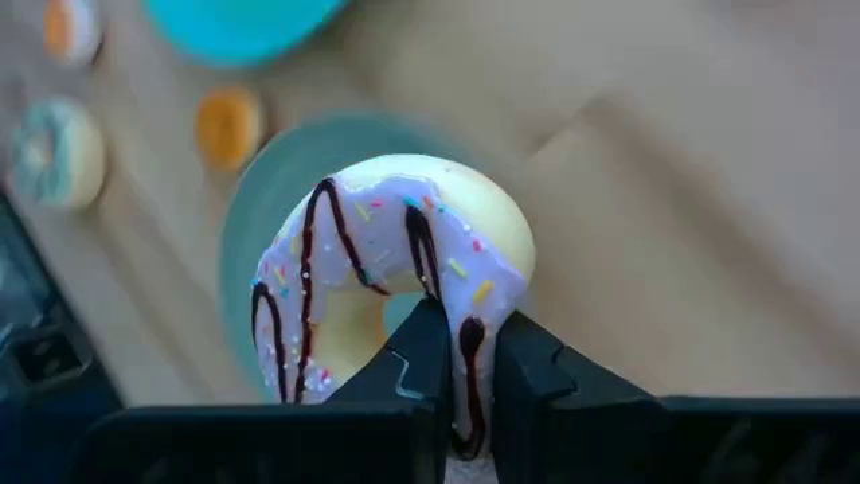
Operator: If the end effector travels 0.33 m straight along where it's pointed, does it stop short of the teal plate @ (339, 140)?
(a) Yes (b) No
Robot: (b)
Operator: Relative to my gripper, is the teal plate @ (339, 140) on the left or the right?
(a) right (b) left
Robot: (b)
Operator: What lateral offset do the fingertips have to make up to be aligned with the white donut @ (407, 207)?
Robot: left by 0.015 m
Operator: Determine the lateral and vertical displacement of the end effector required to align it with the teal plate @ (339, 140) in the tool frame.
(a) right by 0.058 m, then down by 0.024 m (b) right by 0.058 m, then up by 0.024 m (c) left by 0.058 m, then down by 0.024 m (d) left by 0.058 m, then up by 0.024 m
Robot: (d)
